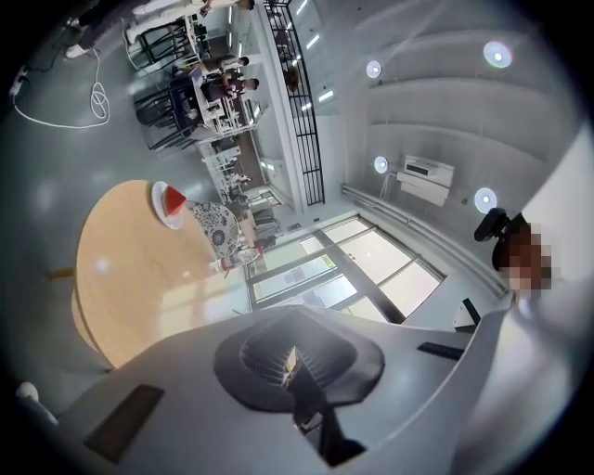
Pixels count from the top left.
Q: At which pixel can you see a watermelon slice, and how far away, in centimetres?
A: [174, 196], 31 centimetres
